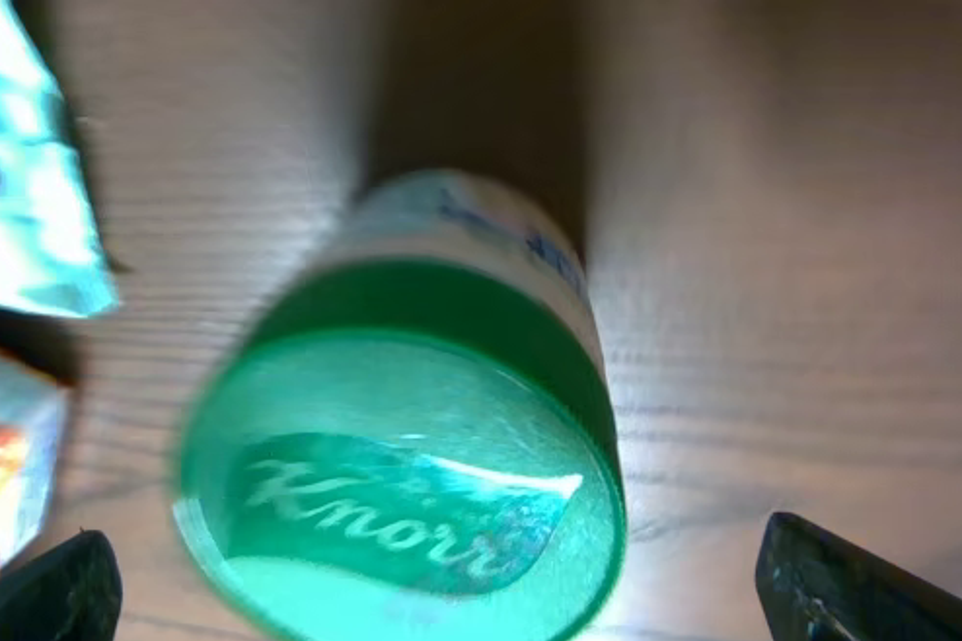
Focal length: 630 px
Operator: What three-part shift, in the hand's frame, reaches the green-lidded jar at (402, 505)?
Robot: Left: 0.1 in, up: 0.6 in, back: 0.1 in
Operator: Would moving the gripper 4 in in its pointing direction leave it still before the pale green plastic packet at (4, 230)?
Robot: No
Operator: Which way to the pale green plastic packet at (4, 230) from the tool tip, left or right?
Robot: Left
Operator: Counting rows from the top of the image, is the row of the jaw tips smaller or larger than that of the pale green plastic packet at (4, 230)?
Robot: Larger
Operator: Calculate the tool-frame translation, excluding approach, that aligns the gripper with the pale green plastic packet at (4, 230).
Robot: Left: 4.0 in, up: 1.3 in
